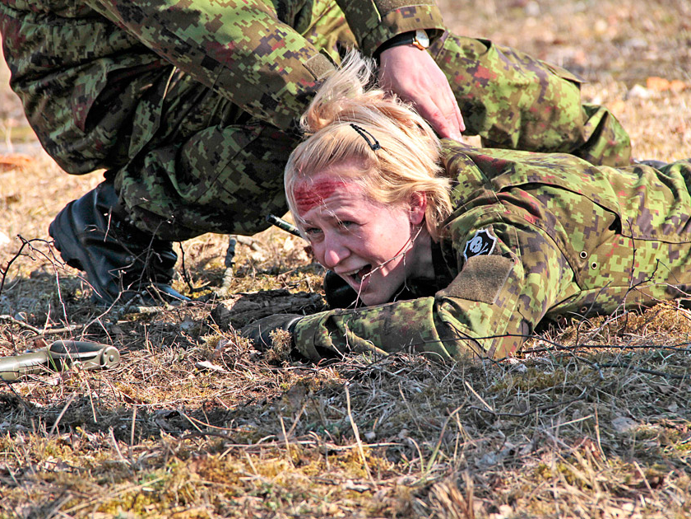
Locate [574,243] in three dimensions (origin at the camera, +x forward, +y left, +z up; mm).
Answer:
(5356, -840, 59)

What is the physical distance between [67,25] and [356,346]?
260cm

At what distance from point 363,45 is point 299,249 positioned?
2.64 m

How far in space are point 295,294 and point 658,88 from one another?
7.52 metres

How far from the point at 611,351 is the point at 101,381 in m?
1.81

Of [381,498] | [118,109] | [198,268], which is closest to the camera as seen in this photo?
[381,498]

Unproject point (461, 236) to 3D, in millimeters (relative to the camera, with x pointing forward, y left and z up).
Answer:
(5360, -424, 83)

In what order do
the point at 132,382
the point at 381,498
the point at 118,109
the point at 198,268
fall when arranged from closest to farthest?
the point at 381,498 → the point at 132,382 → the point at 118,109 → the point at 198,268

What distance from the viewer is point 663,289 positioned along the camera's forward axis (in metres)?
5.82

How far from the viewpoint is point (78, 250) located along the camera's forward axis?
24.7 ft

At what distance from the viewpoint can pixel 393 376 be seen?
187 inches

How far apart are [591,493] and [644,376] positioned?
114cm

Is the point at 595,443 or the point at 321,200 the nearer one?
the point at 595,443

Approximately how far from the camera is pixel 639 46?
1766 cm

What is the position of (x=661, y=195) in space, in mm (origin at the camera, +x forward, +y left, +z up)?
(6016, -1303, 263)

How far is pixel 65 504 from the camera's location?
144 inches

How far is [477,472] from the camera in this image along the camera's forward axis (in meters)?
3.71

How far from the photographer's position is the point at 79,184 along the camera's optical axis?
11397mm

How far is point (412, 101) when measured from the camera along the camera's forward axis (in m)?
6.01

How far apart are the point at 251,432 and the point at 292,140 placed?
108 inches

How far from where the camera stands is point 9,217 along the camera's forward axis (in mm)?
10381

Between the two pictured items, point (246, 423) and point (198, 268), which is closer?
point (246, 423)

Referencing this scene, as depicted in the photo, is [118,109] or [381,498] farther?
[118,109]
